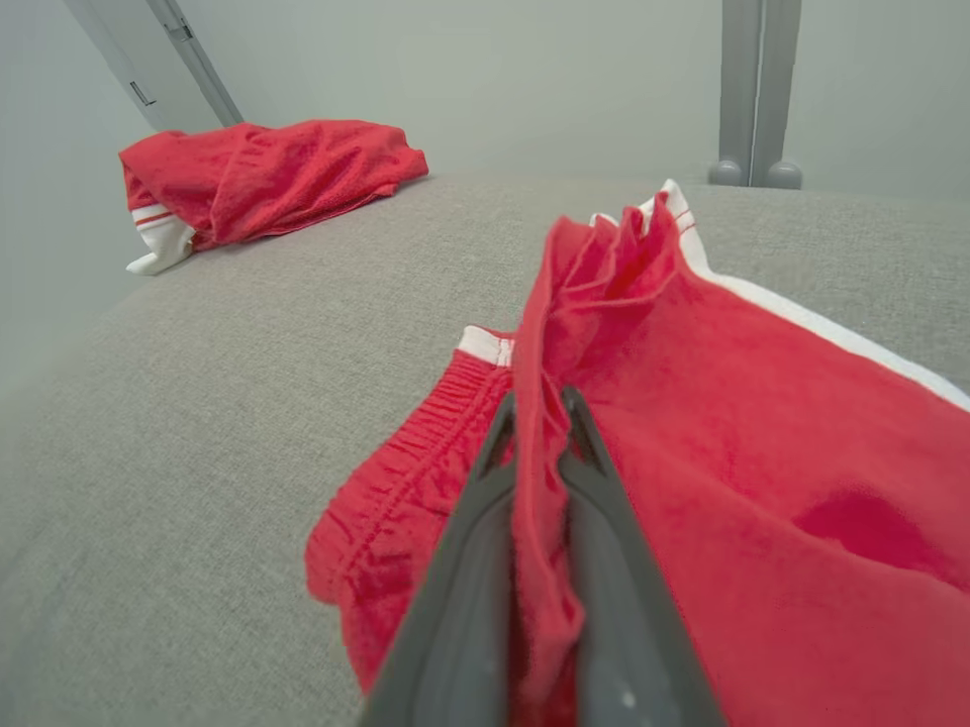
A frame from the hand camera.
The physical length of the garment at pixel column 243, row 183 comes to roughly 23.9 cm.
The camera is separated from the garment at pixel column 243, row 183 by 40.1 cm.
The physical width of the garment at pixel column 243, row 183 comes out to 9.4 cm.
